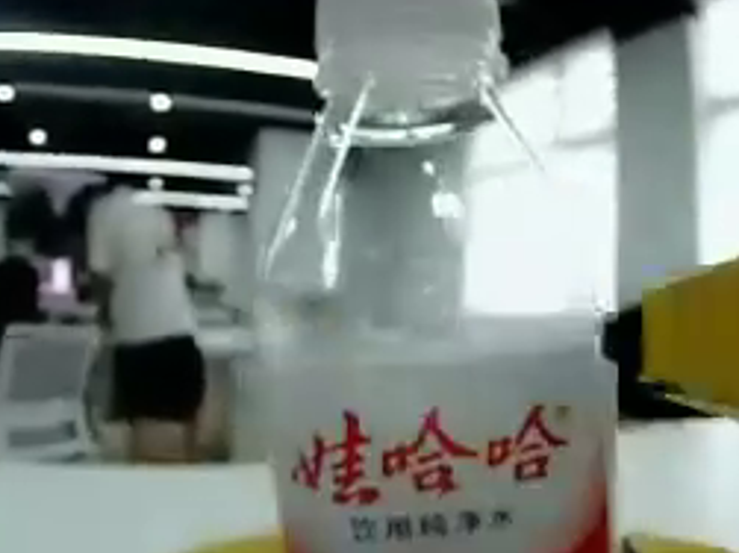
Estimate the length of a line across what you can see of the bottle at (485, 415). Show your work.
True span ≈ 4.6 cm
Edges: (272, 436), (612, 403)
Span in the image = sqrt((612 - 272)^2 + (436 - 403)^2) = 342 px
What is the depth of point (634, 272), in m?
3.292
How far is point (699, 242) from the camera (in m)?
2.898
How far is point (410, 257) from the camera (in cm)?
8.2
